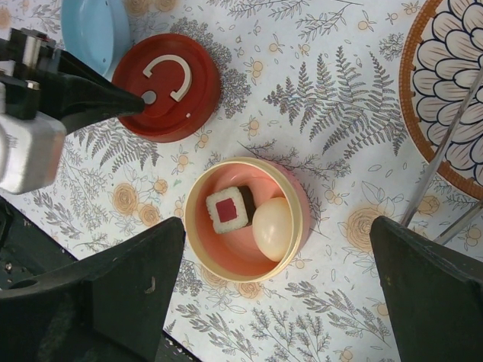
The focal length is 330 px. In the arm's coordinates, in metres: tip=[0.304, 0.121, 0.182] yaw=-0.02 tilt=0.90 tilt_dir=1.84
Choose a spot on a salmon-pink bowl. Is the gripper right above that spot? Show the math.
Salmon-pink bowl: pixel (227, 251)
Going straight down, the gripper lands at: (341, 196)
Offset right in the picture ≈ -0.110 m
Offset up in the picture ≈ -0.056 m
Picture right, in the arm's axes = (cos(yaw), sin(yaw)) = (cos(-0.02), sin(-0.02)) = (1.000, -0.020)
Picture up, in the arm's axes = (-sin(yaw), cos(yaw)) = (0.020, 1.000)
Move = offset right · picture right + offset up · picture up = -0.110 · (1.000, -0.020) + (-0.056) · (0.020, 1.000) = (-0.111, -0.054) m
Target = tip + move = (0.304, 0.121) + (-0.111, -0.054) = (0.193, 0.067) m
Length of the move = √((-0.111)² + (-0.054)²) = 0.123 m
Lined up (within 0.02 m)? 0.123 ≥ 0.02, so no
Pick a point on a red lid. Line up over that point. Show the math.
Red lid: pixel (167, 70)
Going straight down, the gripper lands at: (341, 196)
Offset right in the picture ≈ -0.183 m
Offset up in the picture ≈ 0.133 m
Picture right, in the arm's axes = (cos(yaw), sin(yaw)) = (cos(-0.02), sin(-0.02)) = (1.000, -0.020)
Picture up, in the arm's axes = (-sin(yaw), cos(yaw)) = (0.020, 1.000)
Move = offset right · picture right + offset up · picture up = -0.183 · (1.000, -0.020) + 0.133 · (0.020, 1.000) = (-0.180, 0.137) m
Target = tip + move = (0.304, 0.121) + (-0.180, 0.137) = (0.124, 0.258) m
Length of the move = √((-0.180)² + 0.137²) = 0.226 m
Lined up before the move (within 0.02 m)? 0.226 ≥ 0.02, so no
